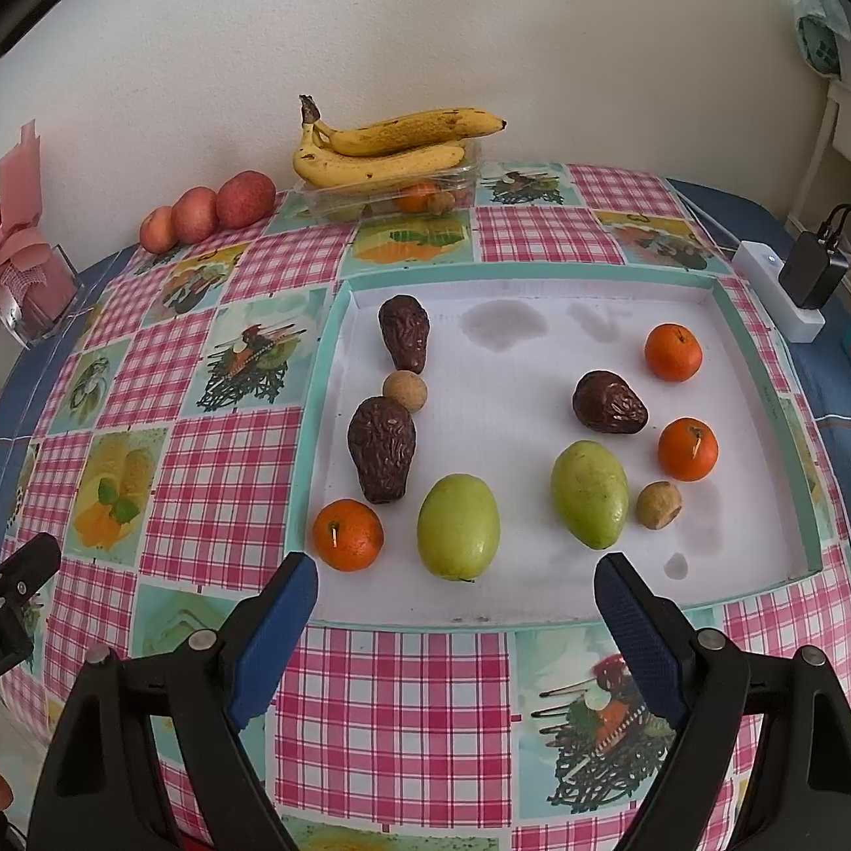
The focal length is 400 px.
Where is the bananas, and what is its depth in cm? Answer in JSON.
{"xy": [383, 146], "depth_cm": 32.0}
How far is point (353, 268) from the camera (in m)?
0.315
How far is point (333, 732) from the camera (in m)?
0.163
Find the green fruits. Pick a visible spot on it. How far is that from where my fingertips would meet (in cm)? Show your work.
Where the fingertips would meet: pixel (456, 560), depth ~ 12.9 cm
Green fruits: pixel (459, 526), depth ~ 17.7 cm
Ahead = object depth - fingertip depth = 17.7 - 12.9 = 4.8 cm
Right of the fingertips ~ 0.2 cm
Down from the fingertips ~ -0.2 cm
Total distance = sqrt(ahead**2 + right**2 + down**2) = sqrt(4.8**2 + 0.2**2 + (-0.2)**2) = 4.8 cm
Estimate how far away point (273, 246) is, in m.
0.361
